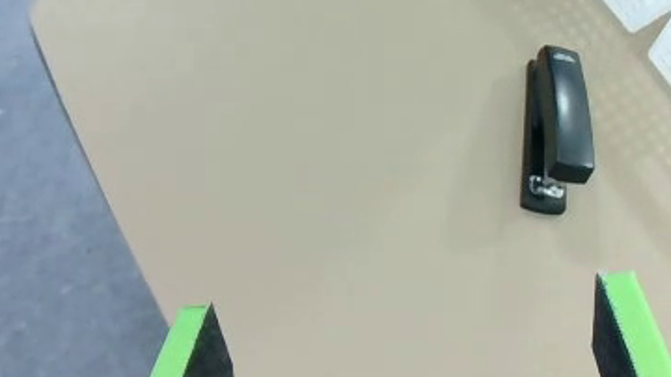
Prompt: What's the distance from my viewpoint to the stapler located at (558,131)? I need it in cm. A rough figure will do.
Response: Close to 43 cm.

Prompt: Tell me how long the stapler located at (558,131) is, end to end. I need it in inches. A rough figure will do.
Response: Somewhere around 5 in.

